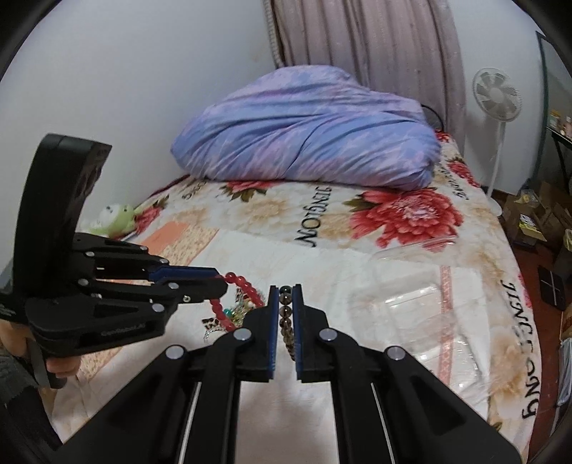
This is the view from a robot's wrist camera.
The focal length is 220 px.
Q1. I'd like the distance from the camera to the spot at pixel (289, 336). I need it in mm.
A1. I'd say 125 mm.

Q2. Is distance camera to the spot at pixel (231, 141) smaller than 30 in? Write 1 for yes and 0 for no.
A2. 1

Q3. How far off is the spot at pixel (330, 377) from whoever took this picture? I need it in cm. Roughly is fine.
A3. 7 cm or so.

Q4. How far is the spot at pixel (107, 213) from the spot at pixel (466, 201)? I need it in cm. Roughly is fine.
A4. Just about 108 cm.

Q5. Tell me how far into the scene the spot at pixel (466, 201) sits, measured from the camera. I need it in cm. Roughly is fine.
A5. Close to 46 cm.

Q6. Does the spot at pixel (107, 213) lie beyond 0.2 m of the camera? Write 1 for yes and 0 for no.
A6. 1

